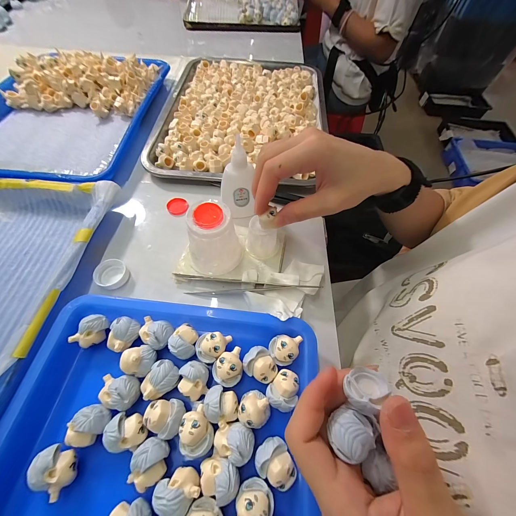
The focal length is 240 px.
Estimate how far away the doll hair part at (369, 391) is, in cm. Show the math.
Edge pixels: (344, 376), (384, 400)
Actual size ≈ 2.6 cm
Size in the image = √((384 - 344)² + (400 - 376)²) = 47 px
Depth = focal length · actual size / size in the image = 240 · 2.6 / 47 = 13.3 cm
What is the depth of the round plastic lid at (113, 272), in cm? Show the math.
Edge pixels: (92, 275), (130, 275)
Actual size ≈ 3.9 cm
Size in the image = 130 - 92 = 38 px
Depth = focal length · actual size / size in the image = 240 · 3.9 / 38 = 24.6 cm
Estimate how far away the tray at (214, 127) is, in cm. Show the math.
Edge pixels: (153, 127), (322, 127)
Actual size ≈ 27.9 cm
Size in the image = 322 - 153 = 169 px
Depth = focal length · actual size / size in the image = 240 · 27.9 / 169 = 39.6 cm
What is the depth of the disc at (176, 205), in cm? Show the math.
Edge pixels: (166, 206), (188, 206)
Actual size ≈ 2.9 cm
Size in the image = 188 - 166 = 22 px
Depth = focal length · actual size / size in the image = 240 · 2.9 / 22 = 31.6 cm
